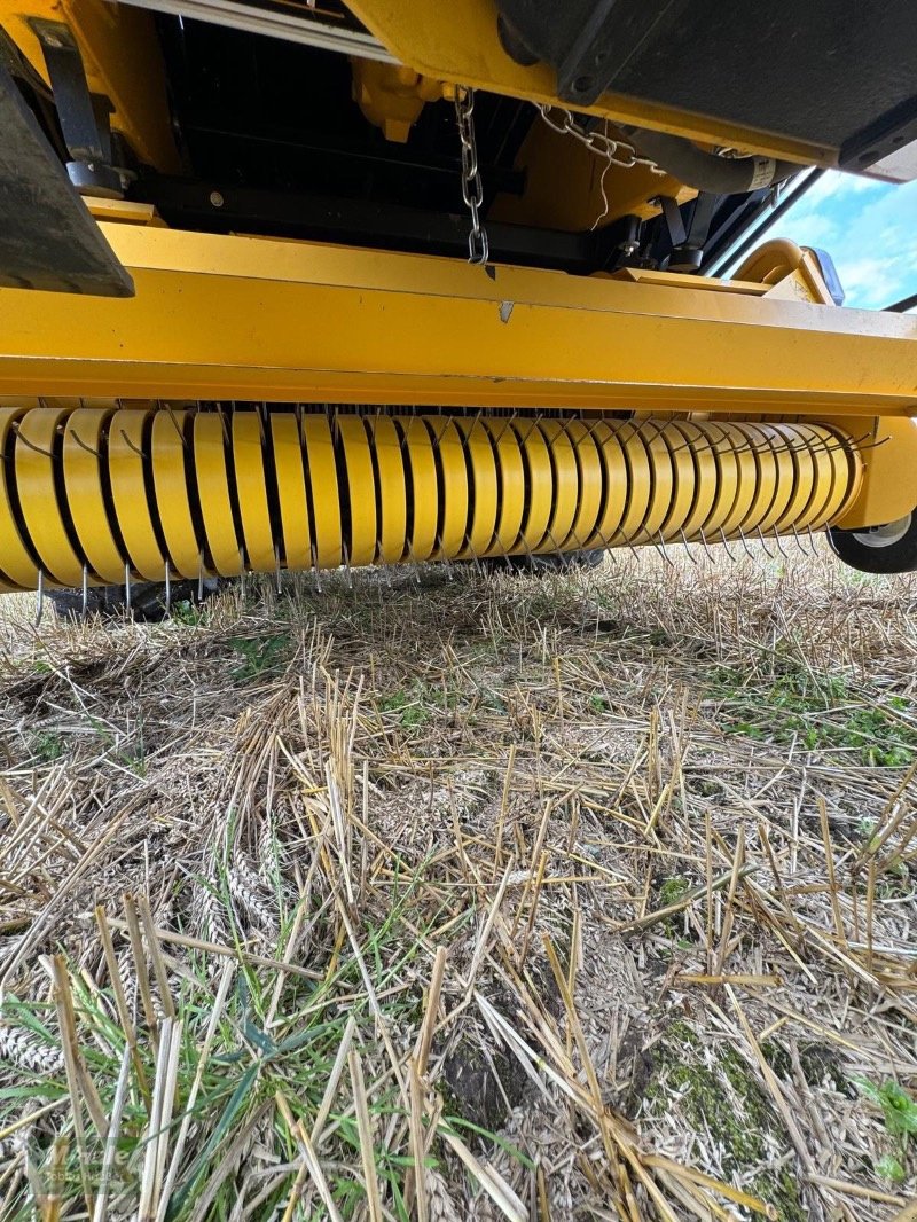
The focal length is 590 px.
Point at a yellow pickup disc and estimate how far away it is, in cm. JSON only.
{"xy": [44, 495], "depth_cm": 98.8}
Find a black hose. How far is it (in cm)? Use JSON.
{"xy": [710, 164], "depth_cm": 82.5}
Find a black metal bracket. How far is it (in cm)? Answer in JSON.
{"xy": [78, 112], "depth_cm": 86.4}
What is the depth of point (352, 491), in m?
1.133
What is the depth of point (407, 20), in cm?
62.0
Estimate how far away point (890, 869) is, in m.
0.734
